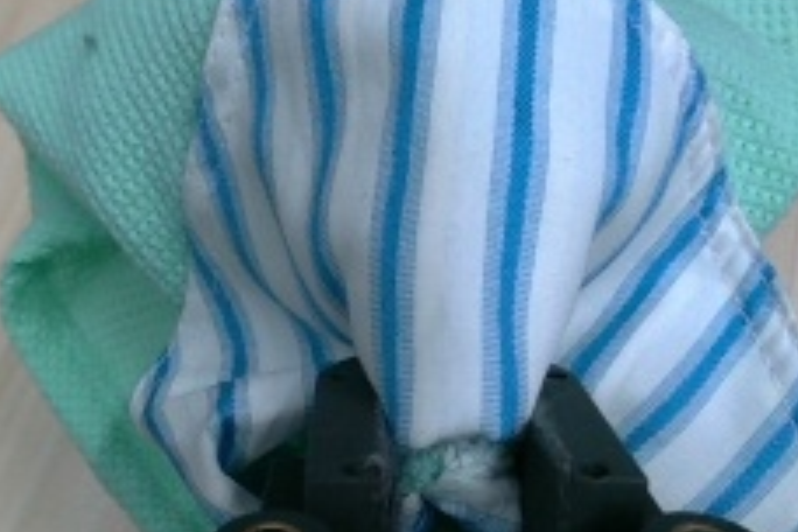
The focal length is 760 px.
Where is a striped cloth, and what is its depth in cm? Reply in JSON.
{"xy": [463, 215], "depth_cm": 8.3}
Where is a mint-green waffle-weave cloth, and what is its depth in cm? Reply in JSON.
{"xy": [110, 96], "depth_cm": 10.0}
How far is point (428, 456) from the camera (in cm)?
9.0
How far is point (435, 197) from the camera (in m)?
0.083
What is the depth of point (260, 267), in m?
0.098
